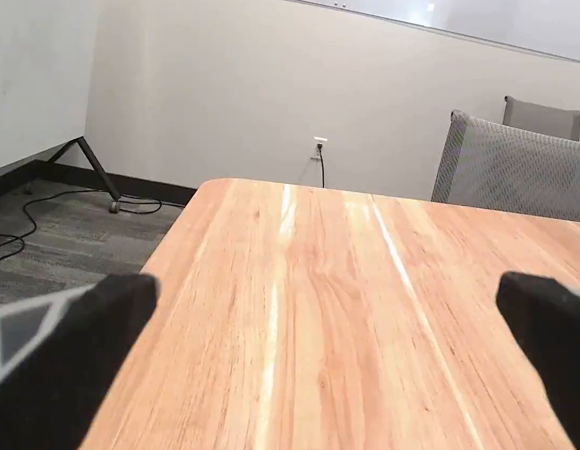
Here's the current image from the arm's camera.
Of point (x=60, y=258) and point (x=347, y=4), nearest the camera position is point (x=60, y=258).
From the lens, point (x=189, y=32) is about 2.73 meters away.
A straight line from point (x=378, y=442) to point (x=252, y=361) would be 0.13 meters long.
